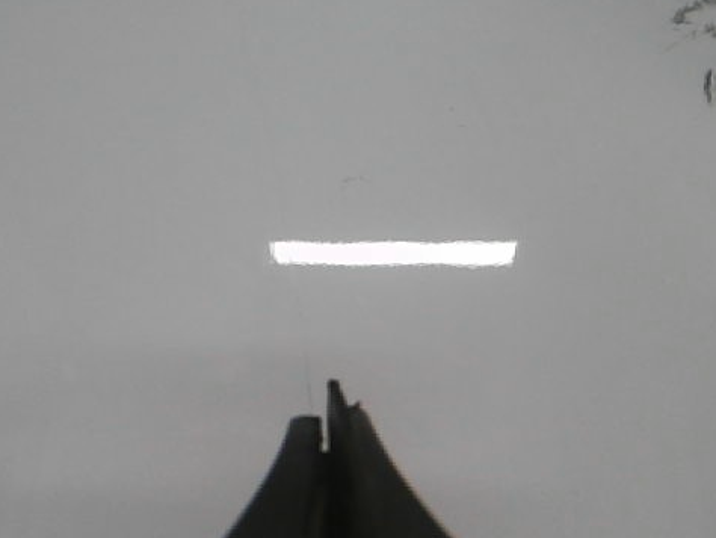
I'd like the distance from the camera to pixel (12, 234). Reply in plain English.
Depth: 32.1 centimetres.
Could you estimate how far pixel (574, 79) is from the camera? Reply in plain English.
Estimated at 32.9 centimetres.
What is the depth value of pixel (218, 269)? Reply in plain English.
32.0 centimetres or so.
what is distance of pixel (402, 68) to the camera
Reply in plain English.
About 32.7 centimetres from the camera.
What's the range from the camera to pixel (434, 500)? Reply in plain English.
Roughly 31.7 centimetres.
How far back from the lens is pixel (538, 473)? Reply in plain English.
About 32.0 centimetres.
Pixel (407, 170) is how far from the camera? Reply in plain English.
The depth is 32.3 centimetres.
